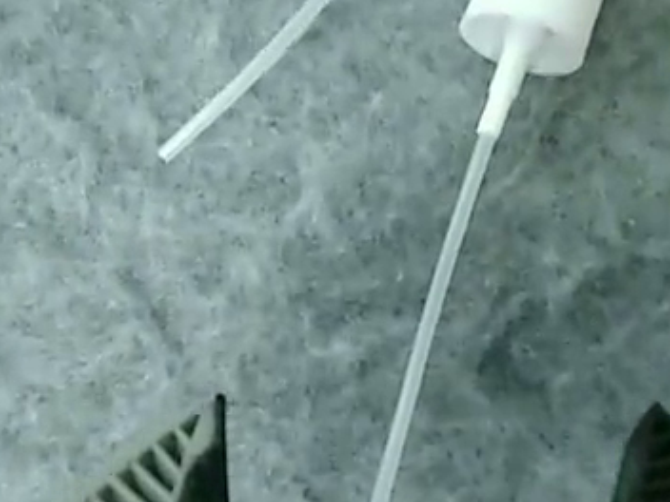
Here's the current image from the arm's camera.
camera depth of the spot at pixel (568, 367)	15 centimetres
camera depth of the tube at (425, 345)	16 centimetres
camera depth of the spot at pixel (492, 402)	15 centimetres
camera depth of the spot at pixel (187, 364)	16 centimetres
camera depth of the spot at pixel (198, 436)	12 centimetres
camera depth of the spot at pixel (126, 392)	16 centimetres
